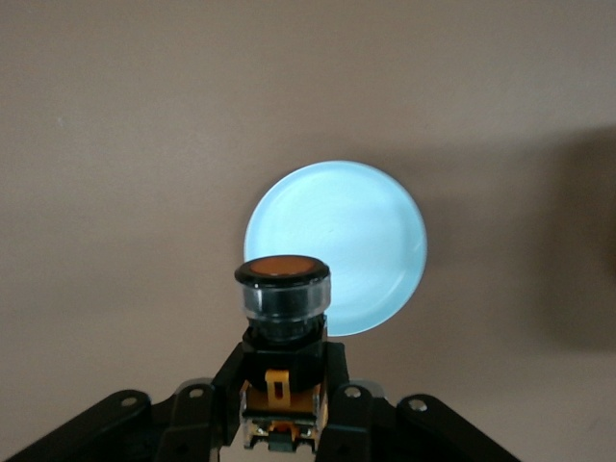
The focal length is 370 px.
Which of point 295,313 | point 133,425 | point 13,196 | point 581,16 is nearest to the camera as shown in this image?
point 133,425

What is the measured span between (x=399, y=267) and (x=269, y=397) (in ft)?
0.96

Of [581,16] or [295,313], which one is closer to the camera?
[295,313]

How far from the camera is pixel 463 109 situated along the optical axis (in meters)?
0.37

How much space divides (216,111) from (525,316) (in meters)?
0.41

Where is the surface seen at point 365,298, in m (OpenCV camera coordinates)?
(0.059, 0.070, 0.409)

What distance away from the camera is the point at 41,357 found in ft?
1.39

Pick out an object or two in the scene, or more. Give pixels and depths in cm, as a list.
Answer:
- blue plate (356,240): 39.6 cm
- orange switch (283,289): 12.3 cm

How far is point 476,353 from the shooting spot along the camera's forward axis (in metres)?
0.43

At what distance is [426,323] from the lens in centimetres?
42.2

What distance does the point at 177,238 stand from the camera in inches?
15.62

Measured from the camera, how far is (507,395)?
44.3 cm

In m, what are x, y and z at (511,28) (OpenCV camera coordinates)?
(0.194, -0.200, 0.358)

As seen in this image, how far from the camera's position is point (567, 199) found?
395 mm

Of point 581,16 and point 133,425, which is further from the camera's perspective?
point 581,16

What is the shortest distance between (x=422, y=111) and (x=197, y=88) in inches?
8.82

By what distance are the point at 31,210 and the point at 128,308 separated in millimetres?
143

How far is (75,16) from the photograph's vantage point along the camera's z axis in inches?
13.81
